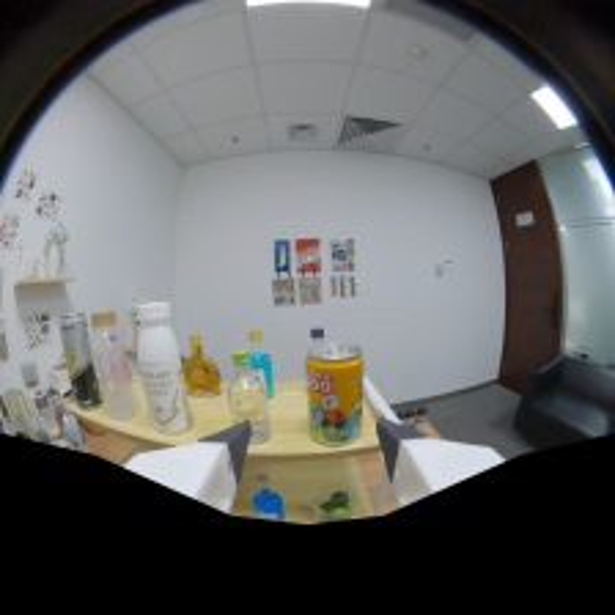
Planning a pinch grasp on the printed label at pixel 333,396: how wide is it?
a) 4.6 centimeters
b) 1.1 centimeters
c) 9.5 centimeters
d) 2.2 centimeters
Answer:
a
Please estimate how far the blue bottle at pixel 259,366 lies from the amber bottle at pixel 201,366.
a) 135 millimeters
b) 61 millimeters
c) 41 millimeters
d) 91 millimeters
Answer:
d
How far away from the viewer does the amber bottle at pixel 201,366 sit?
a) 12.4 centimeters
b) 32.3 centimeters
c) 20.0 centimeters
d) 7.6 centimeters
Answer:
b
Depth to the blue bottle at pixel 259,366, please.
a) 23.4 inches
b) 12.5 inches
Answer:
b
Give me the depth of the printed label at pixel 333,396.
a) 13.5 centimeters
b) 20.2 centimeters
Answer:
b
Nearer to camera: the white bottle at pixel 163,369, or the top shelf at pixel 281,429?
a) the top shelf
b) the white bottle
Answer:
b
